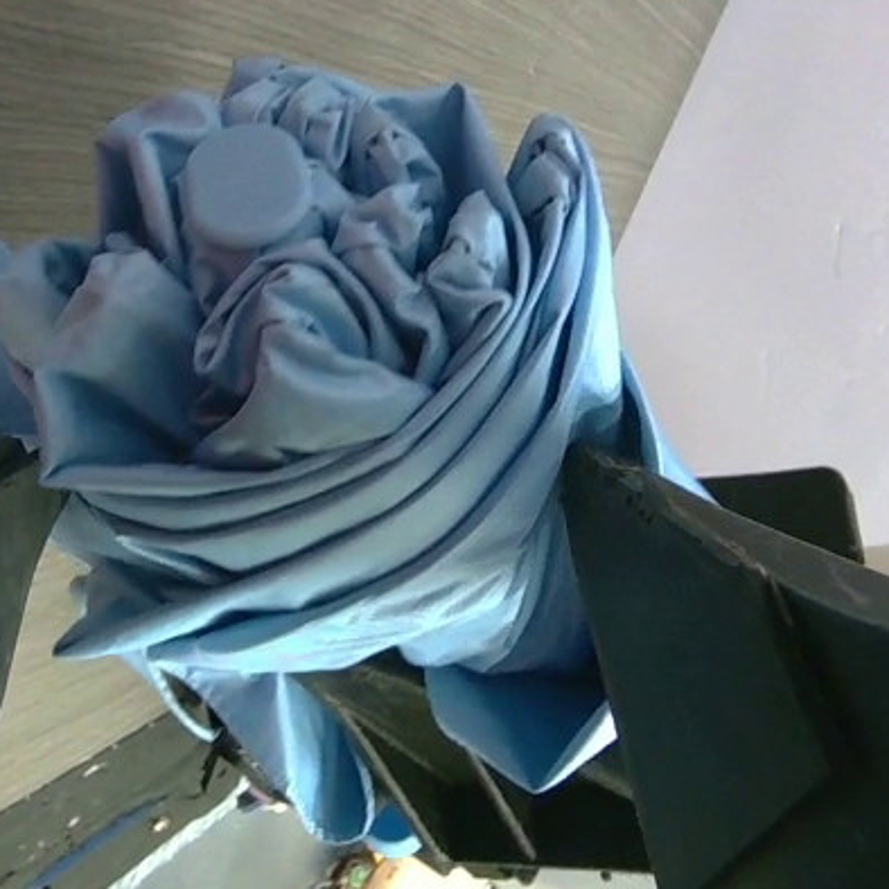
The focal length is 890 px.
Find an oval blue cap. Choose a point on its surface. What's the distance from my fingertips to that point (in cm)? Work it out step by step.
Where the fingertips would meet: at (304, 461), depth ≈ 14.9 cm
Oval blue cap: at (244, 179), depth ≈ 11.0 cm
Ahead = object depth - fingertip depth = 11.0 - 14.9 = -3.9 cm
Right of the fingertips ≈ -0.7 cm
Down from the fingertips ≈ -4.0 cm
Straight-line distance = sqrt(ahead^2 + right^2 + down^2) = sqrt((-3.9)^2 + (-0.7)^2 + (-4.0)^2) = 5.6 cm
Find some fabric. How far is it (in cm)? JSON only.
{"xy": [314, 371], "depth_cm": 10.7}
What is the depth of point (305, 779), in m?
0.181
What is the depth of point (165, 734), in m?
0.406
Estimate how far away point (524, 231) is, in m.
0.117
